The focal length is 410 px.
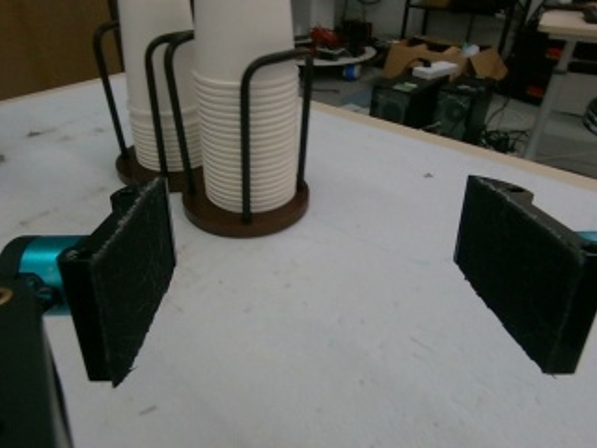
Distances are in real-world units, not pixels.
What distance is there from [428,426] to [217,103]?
0.736ft

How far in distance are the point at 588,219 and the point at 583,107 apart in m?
1.579

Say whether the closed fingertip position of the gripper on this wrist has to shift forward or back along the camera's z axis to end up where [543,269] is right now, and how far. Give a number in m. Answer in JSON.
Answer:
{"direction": "back", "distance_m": 0.034}

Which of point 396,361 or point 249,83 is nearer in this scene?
point 396,361

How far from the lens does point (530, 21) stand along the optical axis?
2.543m

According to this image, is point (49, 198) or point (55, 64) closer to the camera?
point (49, 198)

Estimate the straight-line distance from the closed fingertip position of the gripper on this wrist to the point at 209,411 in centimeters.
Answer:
12.7

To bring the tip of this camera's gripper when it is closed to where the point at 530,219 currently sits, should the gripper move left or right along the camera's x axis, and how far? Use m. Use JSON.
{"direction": "right", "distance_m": 0.042}

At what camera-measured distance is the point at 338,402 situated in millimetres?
202

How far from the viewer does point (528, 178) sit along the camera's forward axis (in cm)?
39.8

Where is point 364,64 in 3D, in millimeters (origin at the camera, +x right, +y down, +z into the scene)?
(521, -1262, 3222)

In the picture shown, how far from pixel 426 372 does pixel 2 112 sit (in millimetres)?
586

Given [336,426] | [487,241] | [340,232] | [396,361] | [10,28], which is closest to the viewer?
[487,241]

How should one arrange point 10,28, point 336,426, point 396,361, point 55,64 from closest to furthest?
point 336,426, point 396,361, point 10,28, point 55,64

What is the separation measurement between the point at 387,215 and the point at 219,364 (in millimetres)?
188

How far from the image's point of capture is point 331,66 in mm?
3014

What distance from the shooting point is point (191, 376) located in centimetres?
21.1

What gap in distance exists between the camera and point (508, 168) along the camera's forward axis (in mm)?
415

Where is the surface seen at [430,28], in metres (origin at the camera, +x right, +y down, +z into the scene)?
(1.051, -1.563, 3.273)

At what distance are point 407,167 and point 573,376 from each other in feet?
0.785

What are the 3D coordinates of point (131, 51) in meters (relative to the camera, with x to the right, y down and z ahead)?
(-0.134, -0.139, 0.320)

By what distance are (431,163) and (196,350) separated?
305mm

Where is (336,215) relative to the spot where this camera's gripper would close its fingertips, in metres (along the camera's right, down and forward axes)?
(0.027, -0.013, 0.225)

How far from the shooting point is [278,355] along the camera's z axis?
0.223 meters

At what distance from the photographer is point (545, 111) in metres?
1.606

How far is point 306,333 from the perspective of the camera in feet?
0.775
